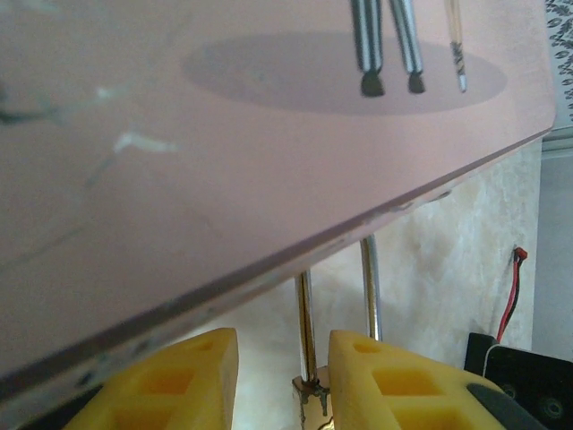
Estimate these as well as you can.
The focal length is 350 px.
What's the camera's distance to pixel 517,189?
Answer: 0.451 meters
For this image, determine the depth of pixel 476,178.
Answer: 0.342 meters
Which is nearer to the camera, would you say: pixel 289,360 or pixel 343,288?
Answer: pixel 289,360
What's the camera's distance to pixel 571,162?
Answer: 0.602 meters
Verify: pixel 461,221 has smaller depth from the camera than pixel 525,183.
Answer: yep
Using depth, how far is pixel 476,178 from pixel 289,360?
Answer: 0.283 meters
